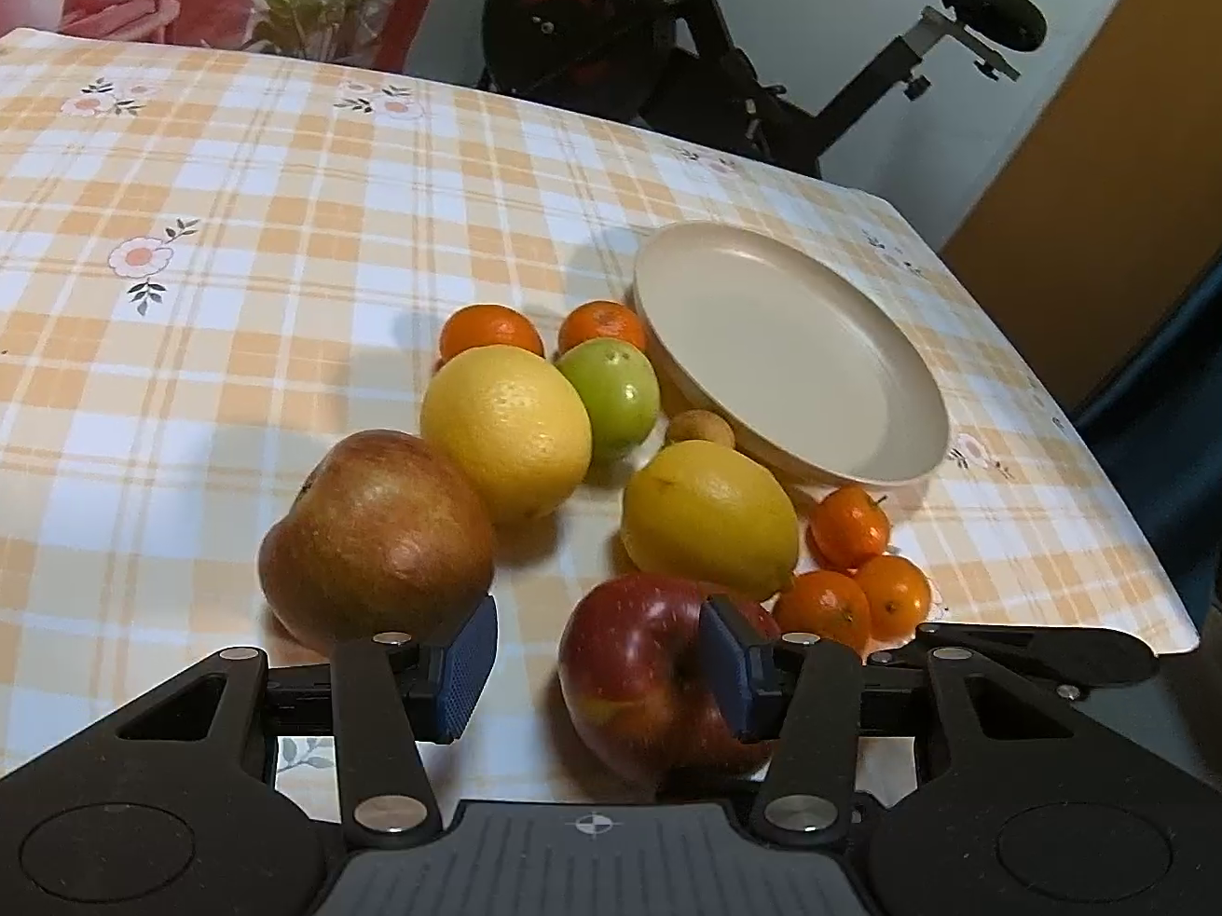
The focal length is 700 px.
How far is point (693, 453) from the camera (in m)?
0.228
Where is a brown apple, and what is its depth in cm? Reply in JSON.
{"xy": [377, 540], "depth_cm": 15.7}
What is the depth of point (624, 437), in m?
0.255
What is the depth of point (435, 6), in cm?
129.9
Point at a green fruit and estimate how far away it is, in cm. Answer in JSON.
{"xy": [611, 387], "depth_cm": 24.8}
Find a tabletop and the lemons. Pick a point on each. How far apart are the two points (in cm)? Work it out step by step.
Tabletop: pixel (144, 373), depth ≈ 21.9 cm
Lemons: pixel (508, 429), depth ≈ 20.7 cm
Offset in the image plane ≈ 14.3 cm
Depth offset = 21.9 - 20.7 = 1.2 cm
Total distance = √(offset in the image plane² + depth offset²) = √(14.3² + 1.2²) = 14.4 cm
